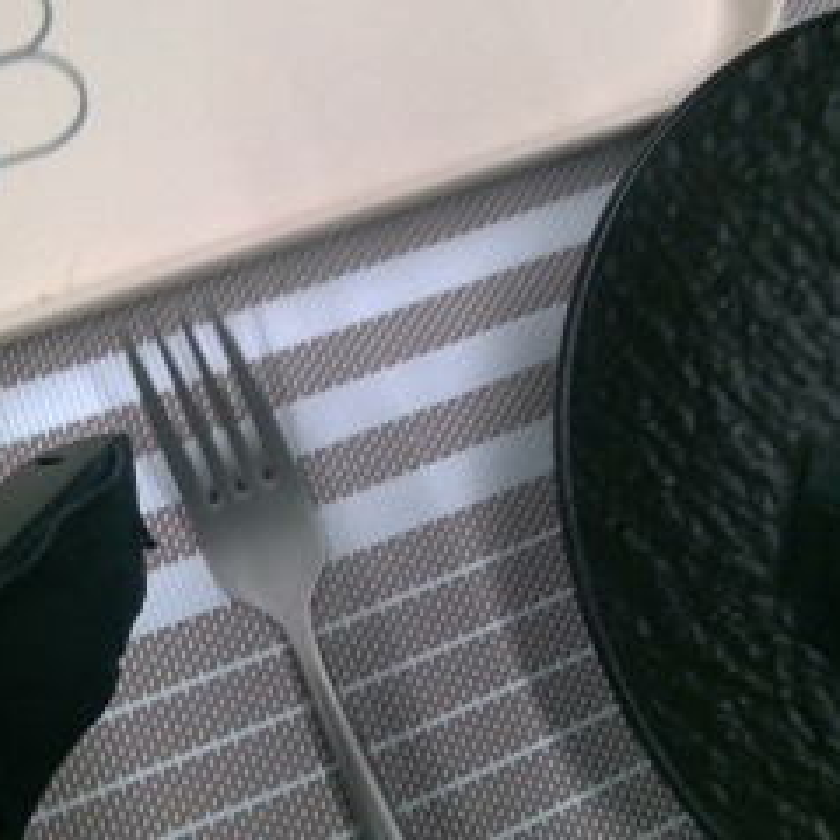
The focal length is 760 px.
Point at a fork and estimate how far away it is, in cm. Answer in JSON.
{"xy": [250, 502], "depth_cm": 15.6}
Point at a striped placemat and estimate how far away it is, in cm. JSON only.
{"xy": [397, 320], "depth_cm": 16.7}
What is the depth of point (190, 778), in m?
0.148
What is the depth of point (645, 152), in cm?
15.2
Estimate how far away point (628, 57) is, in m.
0.179
